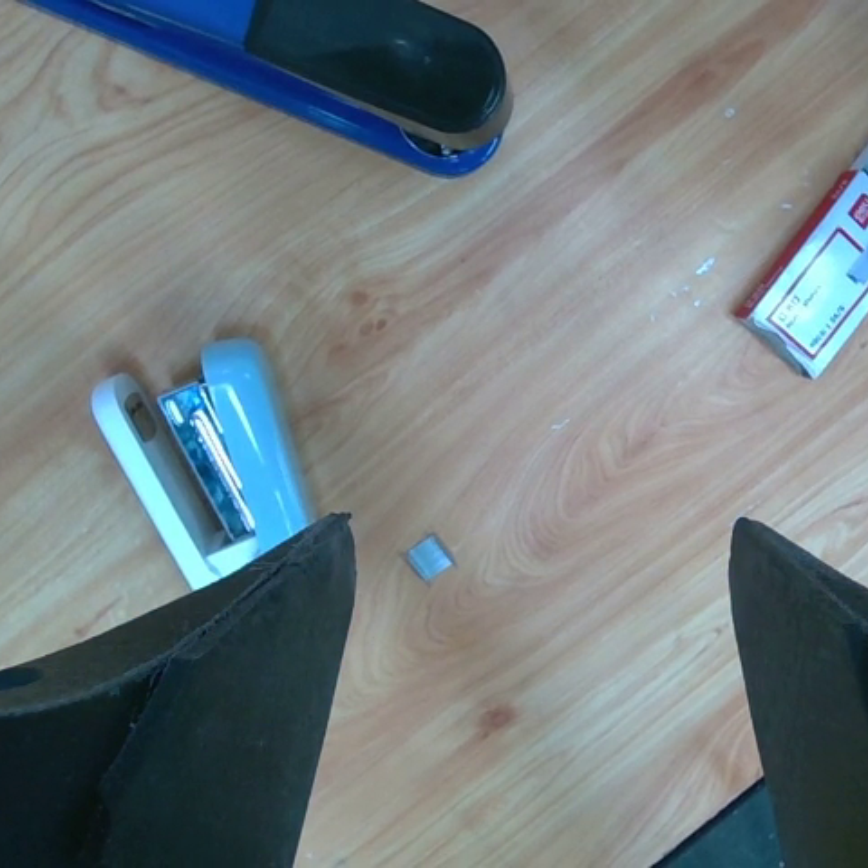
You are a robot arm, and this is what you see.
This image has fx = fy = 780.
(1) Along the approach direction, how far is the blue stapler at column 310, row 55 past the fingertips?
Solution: 113 mm
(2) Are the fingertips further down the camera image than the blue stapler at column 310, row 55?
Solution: Yes
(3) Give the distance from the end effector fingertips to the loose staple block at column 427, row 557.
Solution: 152 mm
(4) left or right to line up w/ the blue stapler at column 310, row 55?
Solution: Left
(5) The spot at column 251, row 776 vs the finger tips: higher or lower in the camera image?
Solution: Lower
